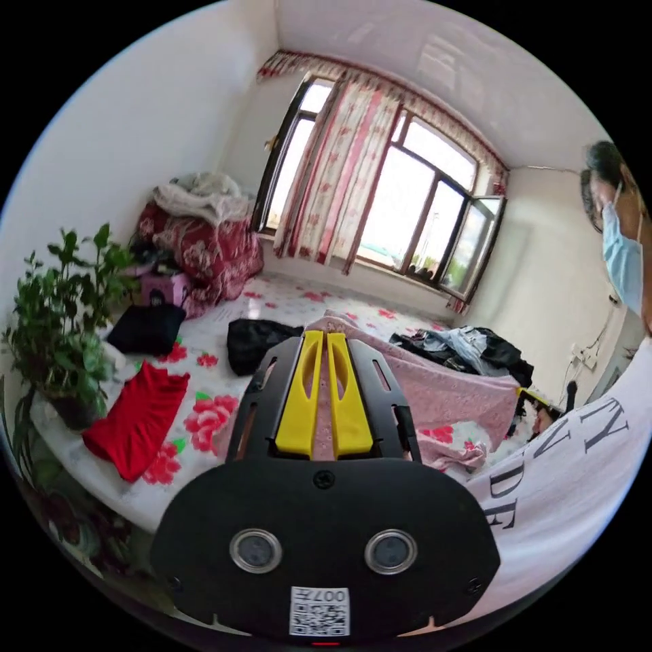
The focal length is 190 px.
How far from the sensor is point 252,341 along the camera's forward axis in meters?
0.655

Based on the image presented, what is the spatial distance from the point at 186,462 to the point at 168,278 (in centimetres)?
71.2

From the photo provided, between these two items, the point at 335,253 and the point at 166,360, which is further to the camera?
the point at 335,253

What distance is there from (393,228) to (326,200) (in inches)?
33.20

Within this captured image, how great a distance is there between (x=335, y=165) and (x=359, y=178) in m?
0.251

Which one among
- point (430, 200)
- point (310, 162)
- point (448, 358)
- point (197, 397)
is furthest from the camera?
point (430, 200)

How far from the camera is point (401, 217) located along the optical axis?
1.812m

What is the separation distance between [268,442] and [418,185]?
251.8 cm

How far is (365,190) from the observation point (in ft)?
4.801

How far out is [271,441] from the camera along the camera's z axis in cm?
6.2

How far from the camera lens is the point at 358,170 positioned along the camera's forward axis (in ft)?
4.420

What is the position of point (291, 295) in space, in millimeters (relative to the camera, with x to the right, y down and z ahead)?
(-279, -275, 1427)

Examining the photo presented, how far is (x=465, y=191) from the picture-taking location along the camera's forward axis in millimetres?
1573

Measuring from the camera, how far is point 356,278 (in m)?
1.858

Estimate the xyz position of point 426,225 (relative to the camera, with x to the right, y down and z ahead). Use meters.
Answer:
(1.170, -1.246, 1.889)

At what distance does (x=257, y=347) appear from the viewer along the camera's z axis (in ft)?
2.076

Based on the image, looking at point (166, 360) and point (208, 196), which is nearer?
point (166, 360)

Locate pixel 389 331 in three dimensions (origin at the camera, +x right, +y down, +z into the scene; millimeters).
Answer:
(459, 5, 1371)

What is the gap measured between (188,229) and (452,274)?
2740mm

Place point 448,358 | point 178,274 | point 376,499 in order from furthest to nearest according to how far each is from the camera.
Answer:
point 448,358 → point 178,274 → point 376,499

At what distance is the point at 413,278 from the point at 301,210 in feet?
4.919

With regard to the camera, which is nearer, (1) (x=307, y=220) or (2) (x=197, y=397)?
(2) (x=197, y=397)

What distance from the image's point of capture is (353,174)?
4.476 feet
